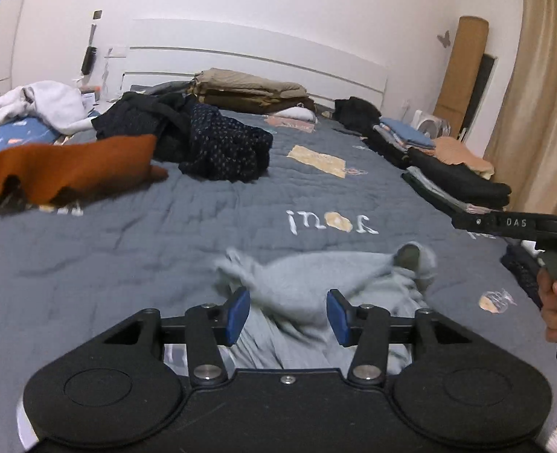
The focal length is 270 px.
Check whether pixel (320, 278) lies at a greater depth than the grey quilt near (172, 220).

No.

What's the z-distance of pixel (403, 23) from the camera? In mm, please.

1420 mm.

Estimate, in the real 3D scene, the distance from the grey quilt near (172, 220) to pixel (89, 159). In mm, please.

211 mm.

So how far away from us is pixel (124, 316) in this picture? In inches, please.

9.6 in.

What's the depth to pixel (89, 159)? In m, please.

0.398 m.

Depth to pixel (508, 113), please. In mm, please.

1178 mm.

